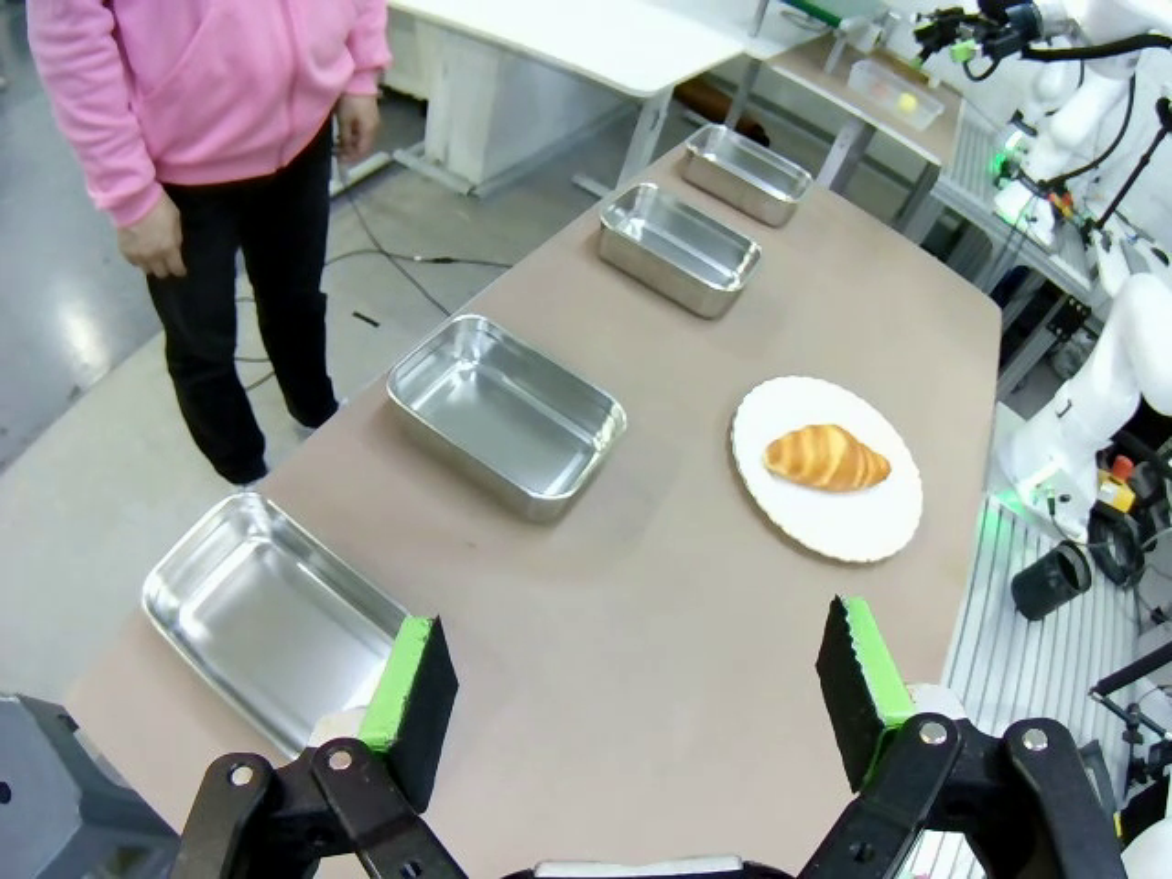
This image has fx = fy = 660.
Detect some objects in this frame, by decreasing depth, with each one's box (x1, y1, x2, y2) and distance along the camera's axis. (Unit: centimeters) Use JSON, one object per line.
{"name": "clear plastic container", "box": [848, 59, 943, 130], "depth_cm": 151.4}
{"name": "rectangular metal tray", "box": [683, 125, 813, 227], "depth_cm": 86.7}
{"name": "rectangular metal tray", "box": [599, 183, 762, 319], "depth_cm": 81.2}
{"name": "black cup", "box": [1011, 540, 1091, 621], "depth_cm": 75.2}
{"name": "white plate", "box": [731, 377, 923, 562], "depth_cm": 61.6}
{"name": "croissant", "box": [764, 425, 890, 493], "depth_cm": 61.1}
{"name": "rectangular metal tray", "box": [386, 315, 626, 522], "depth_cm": 59.4}
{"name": "rectangular metal tray", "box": [143, 493, 405, 754], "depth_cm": 44.3}

